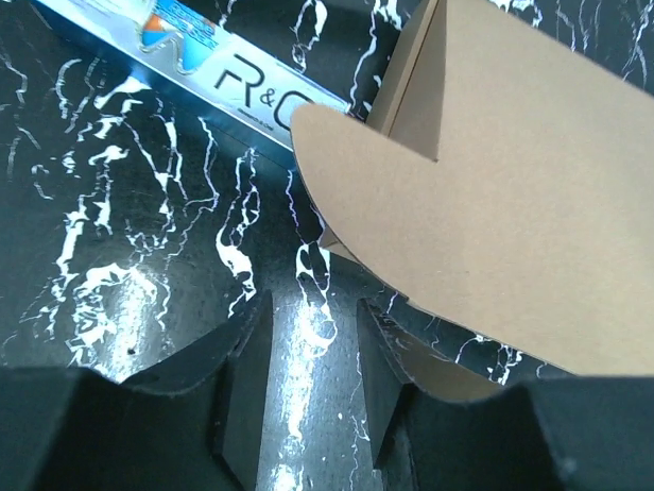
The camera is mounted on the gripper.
more remote of the spot at (357, 197) and the spot at (307, 413):
the spot at (307, 413)
distant one of the spot at (330, 176), the spot at (141, 274):
the spot at (141, 274)
depth separation the spot at (169, 429) to the spot at (187, 172):
21.9 centimetres
the spot at (271, 146) depth (from camera):
26.1 centimetres
the spot at (307, 413) → the spot at (357, 197) length:
19.4 centimetres
